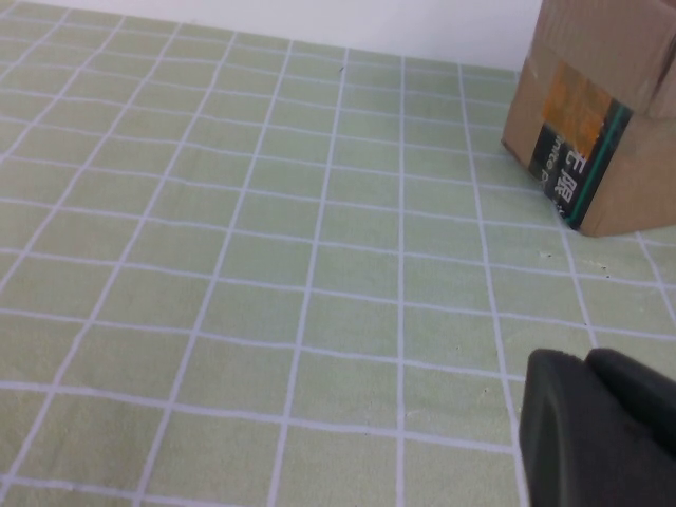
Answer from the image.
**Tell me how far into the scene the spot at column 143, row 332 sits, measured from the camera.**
Somewhere near 29.7 cm.

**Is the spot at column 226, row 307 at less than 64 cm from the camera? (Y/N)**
Y

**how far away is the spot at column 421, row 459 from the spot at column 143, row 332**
About 13.8 cm, straight-line.

